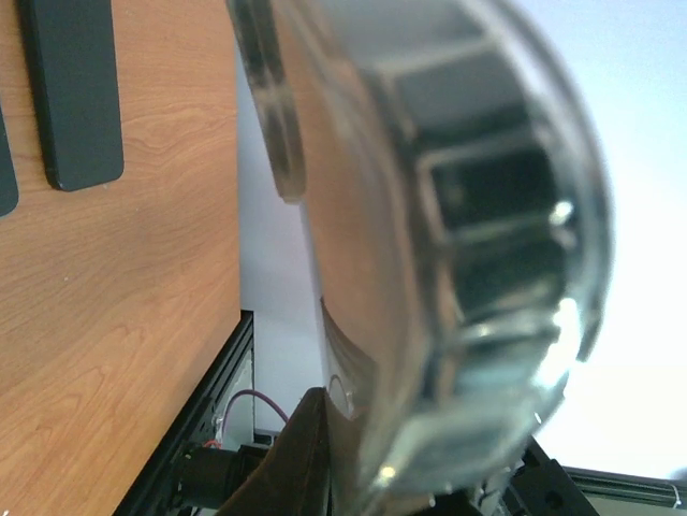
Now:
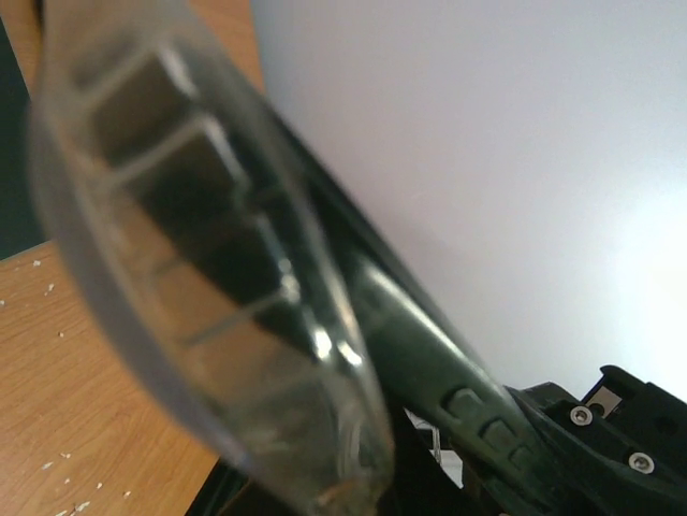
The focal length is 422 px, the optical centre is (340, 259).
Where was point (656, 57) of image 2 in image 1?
[593, 142]
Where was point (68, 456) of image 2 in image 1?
out of view
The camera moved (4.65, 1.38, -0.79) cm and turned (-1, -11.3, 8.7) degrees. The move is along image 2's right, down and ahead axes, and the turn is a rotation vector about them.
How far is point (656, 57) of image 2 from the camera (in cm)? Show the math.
In image 1: (593, 142)
Lens distortion: small
With the camera's turn undone = (593, 142) rotated by (1, 11.3, -8.7) degrees = (699, 66)
Disparity in x = 699 − 656 = 43 px
Pixels from centre = 699 − 340 = 359 px
Depth = (focal length × move right − pixels from centre × move ahead) ÷ disparity = (422 × 4.65 − 359 × (-0.79)) ÷ 43 = (1962.3 − (-283.61)) ÷ 43 = 2245.91 ÷ 43 = 52.2 cm
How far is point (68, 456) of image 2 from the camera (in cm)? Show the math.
In image 1: out of view, so can't triangulate
Depth ≈ 27.1 cm
